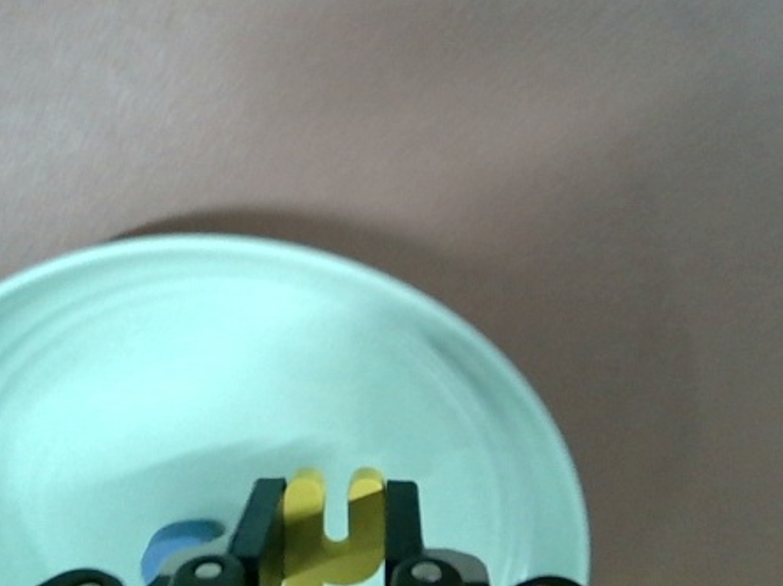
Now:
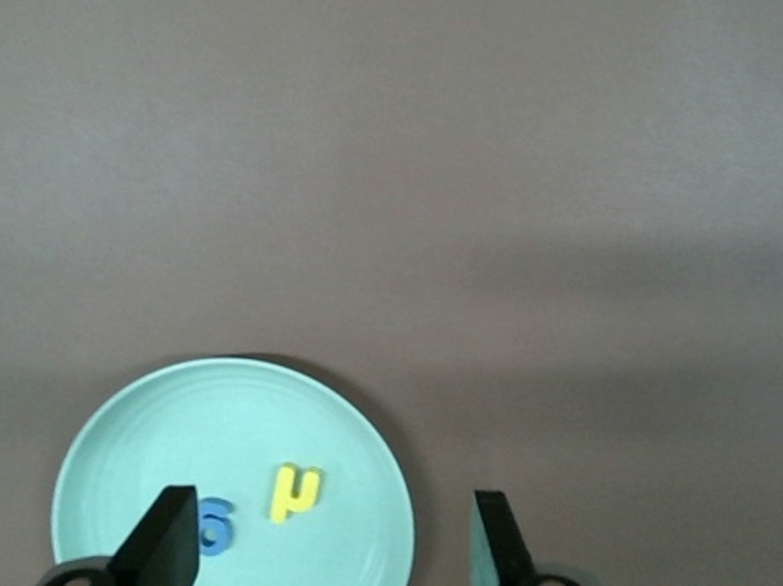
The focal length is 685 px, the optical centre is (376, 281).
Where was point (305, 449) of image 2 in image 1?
[299, 378]
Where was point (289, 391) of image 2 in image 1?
[215, 282]
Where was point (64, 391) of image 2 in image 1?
out of view
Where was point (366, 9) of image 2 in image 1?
out of view
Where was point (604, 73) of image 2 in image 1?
out of view
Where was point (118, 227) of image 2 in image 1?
out of view
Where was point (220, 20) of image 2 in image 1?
out of view
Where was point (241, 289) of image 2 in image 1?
[26, 113]
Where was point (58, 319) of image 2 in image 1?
out of view
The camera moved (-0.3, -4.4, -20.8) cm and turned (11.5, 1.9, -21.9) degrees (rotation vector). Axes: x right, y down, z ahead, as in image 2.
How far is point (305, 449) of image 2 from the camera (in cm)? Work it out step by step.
Same point in image 1: (299, 378)
Lens distortion: small
Without the rotation = (299, 378) rotated by (-11.5, -1.9, 21.9) degrees = (213, 479)
Disparity in x = 213 − 305 = -92 px
Pixels from centre = 213 − 376 = -163 px
Depth = (focal length × move right − pixels from centre × move ahead) ÷ disparity = (685 × (-0.3) − (-163) × (-20.8)) ÷ (-92) = (-205.5 − 3390.4) ÷ (-92) = -3595.9 ÷ (-92) = 39.1 cm
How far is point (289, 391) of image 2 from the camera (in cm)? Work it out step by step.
Same point in image 1: (215, 282)
Lens distortion: small
Without the rotation = (215, 282) rotated by (-11.5, -1.9, 21.9) degrees = (175, 352)
Disparity in x = 175 − 289 = -114 px
Pixels from centre = 175 − 376 = -201 px
Depth = (focal length × move right − pixels from centre × move ahead) ÷ disparity = (685 × (-0.3) − (-201) × (-20.8)) ÷ (-114) = (-205.5 − 4180.8) ÷ (-114) = -4386.3 ÷ (-114) = 38.5 cm
